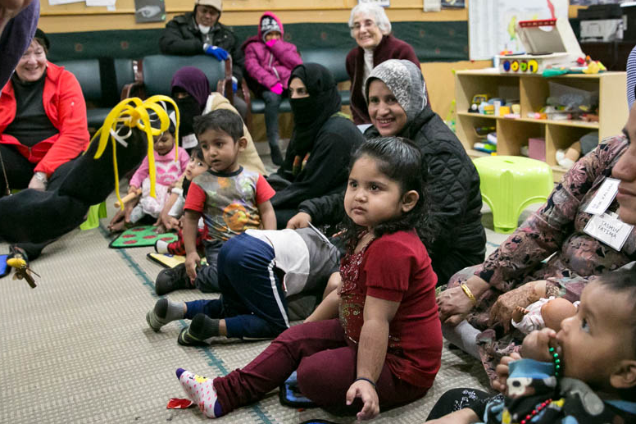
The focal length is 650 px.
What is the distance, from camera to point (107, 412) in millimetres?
1842

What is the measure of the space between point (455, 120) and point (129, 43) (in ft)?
8.99

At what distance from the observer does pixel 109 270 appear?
3.13m

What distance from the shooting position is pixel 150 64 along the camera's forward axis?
484cm

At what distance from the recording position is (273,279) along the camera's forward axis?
2173 millimetres

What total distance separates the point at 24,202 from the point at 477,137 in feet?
15.5

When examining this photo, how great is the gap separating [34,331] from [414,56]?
8.34 ft

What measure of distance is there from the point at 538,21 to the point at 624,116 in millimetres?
929

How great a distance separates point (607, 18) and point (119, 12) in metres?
4.30

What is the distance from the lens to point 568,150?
4325mm

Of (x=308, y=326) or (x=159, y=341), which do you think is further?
(x=159, y=341)

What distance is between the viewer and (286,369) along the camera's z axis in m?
1.79

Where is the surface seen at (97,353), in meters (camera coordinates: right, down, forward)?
(-0.72, 0.46, 2.23)

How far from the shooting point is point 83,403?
190cm

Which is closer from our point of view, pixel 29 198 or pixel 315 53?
pixel 29 198

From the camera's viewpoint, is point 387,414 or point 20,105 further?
point 20,105

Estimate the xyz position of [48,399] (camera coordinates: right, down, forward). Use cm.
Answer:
(-76, 53, 194)

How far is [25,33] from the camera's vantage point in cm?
130

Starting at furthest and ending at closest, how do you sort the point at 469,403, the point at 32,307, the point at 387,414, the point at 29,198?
the point at 32,307 → the point at 387,414 → the point at 469,403 → the point at 29,198

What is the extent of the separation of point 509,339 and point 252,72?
396 cm

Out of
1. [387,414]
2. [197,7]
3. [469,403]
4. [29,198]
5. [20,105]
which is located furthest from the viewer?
[197,7]

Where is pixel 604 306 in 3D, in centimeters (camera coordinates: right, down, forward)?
(39, 13, 85)

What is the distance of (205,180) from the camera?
8.82 ft
